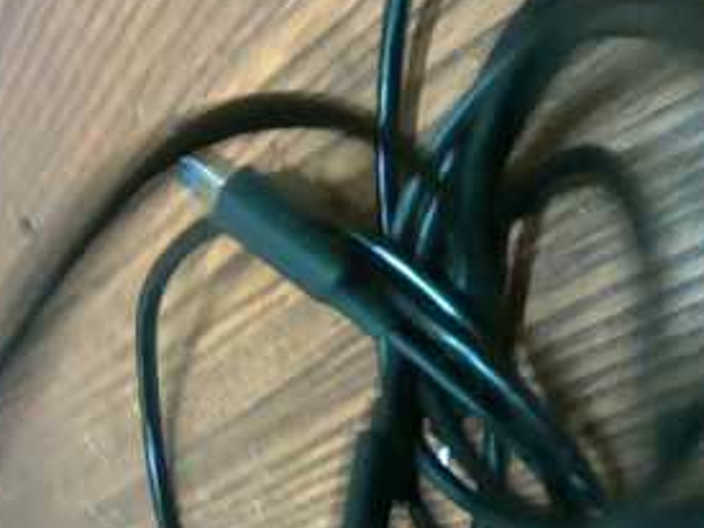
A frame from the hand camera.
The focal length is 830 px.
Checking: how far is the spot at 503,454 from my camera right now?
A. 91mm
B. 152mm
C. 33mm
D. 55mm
B
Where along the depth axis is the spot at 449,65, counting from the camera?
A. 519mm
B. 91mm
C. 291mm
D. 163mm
D
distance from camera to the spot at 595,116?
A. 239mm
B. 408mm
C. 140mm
C
